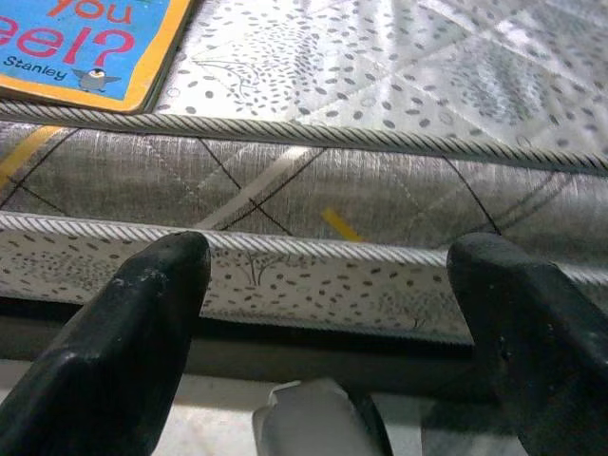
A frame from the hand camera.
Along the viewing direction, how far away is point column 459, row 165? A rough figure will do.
Roughly 214 mm.
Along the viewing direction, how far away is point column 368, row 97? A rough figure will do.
Roughly 241 mm.
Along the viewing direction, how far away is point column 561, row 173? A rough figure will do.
Roughly 214 mm.
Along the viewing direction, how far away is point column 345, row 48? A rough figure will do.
Roughly 272 mm.
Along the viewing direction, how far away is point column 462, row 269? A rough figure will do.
Roughly 92 mm.
